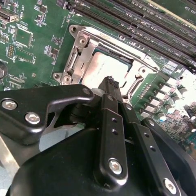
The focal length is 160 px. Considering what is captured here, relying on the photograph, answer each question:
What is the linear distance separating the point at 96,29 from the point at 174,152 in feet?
0.41

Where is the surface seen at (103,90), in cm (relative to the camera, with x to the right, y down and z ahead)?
(0.5, -0.7, 14.7)

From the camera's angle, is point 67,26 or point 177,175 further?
point 67,26

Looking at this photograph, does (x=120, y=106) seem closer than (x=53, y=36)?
Yes

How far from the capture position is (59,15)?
0.15m

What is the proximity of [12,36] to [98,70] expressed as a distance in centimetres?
9.6

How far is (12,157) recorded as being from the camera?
63 mm

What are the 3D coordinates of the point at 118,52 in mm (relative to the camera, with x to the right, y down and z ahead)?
(21, -46, 163)

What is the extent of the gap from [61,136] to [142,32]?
153mm

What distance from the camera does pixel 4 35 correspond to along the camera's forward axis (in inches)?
6.47

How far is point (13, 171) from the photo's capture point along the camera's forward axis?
63mm

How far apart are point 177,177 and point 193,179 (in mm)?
10

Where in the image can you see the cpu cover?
(79,57)

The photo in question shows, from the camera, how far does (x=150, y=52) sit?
16.5cm

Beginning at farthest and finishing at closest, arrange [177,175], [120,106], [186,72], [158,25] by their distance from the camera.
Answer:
1. [186,72]
2. [158,25]
3. [120,106]
4. [177,175]

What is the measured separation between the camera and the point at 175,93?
0.19 m

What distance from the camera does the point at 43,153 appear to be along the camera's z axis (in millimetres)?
64

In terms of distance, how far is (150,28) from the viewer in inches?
5.89
